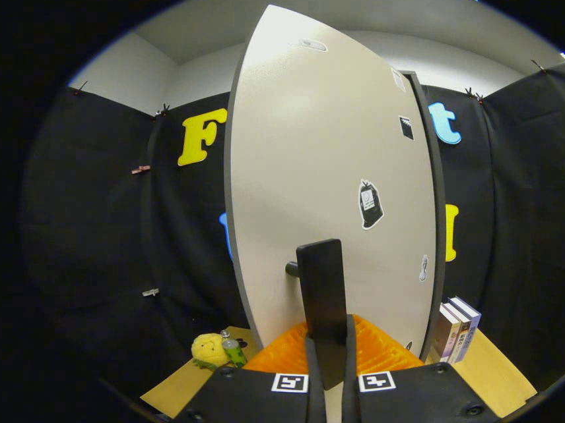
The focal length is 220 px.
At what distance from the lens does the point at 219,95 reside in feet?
3.237

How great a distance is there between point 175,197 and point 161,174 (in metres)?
0.194

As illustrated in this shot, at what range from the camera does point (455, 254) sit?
0.614m

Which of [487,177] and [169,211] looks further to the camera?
[169,211]

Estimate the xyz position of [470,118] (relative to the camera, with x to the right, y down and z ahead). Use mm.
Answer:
(770, -504, 588)

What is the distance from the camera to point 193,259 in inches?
36.62

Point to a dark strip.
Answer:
[440, 211]

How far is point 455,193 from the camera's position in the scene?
2.032 feet

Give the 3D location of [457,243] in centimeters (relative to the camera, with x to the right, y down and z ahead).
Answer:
(65.0, 13.2, 61.4)

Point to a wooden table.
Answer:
[501, 375]

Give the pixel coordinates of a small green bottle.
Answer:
[232,350]

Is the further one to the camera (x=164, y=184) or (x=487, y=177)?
(x=164, y=184)

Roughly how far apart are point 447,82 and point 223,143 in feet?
3.670

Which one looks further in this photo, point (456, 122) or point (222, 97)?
point (222, 97)

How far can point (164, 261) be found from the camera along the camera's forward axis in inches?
37.69

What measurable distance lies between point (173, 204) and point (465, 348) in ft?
4.161

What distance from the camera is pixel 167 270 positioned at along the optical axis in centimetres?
94.8

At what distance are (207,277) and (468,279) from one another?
3.722ft

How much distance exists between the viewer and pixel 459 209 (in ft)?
2.018

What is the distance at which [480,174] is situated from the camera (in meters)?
0.588
